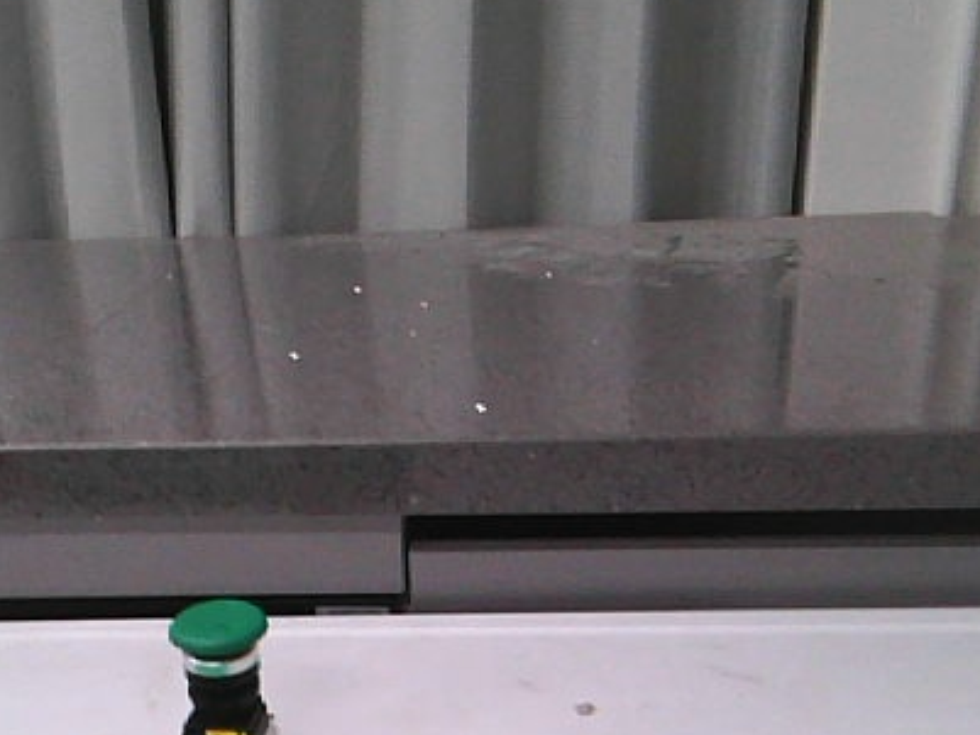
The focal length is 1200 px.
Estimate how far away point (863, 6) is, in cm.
106.5
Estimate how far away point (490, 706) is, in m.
0.540
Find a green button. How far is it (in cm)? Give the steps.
Pixel: (226, 626)
Opposite edges: (169, 628), (265, 628)
Size in pixels = 265 - 169 = 96 px
True size ≈ 3.6 cm
Depth = focal length · true size / size in pixels = 1200 · 3.6 / 96 = 45.0 cm
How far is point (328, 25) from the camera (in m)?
1.151
